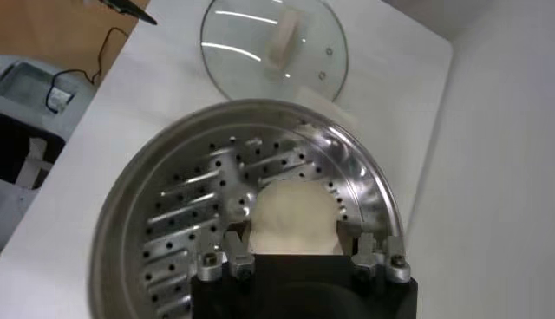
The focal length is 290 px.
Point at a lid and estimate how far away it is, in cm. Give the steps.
Position in the image: (249, 27)
Edges: (201, 50), (346, 50)
Size in the image = 346 - 201 = 145 px
Actual size ~ 28.0 cm
Distance = focal length * actual size / size in the image = 290 * 28.0 / 145 = 56.0 cm
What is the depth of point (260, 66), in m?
0.523
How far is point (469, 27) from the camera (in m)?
0.636
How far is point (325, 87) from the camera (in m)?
0.546
